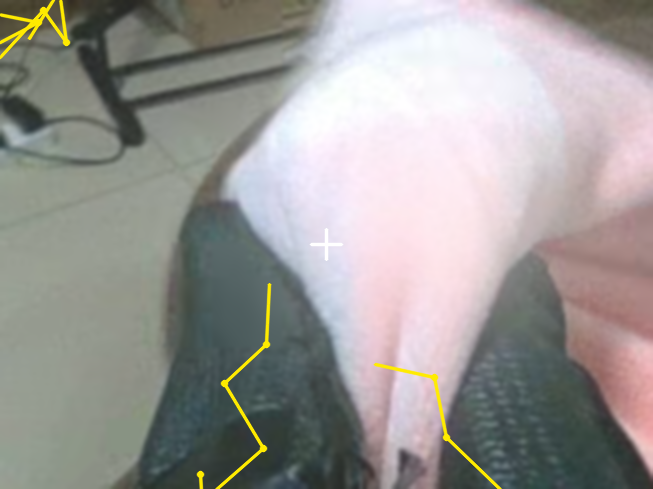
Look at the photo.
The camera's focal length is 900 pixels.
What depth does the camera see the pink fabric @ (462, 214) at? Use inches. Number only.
2.6
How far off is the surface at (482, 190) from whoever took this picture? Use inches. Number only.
2.6
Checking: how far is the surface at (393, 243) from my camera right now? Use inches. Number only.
2.6
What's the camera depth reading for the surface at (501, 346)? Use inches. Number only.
2.6
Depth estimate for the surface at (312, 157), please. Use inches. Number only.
2.8
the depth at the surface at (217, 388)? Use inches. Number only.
2.4
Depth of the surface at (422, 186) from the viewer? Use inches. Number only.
2.6
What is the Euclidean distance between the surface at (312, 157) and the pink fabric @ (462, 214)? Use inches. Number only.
0.5
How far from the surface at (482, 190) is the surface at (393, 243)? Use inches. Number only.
0.3
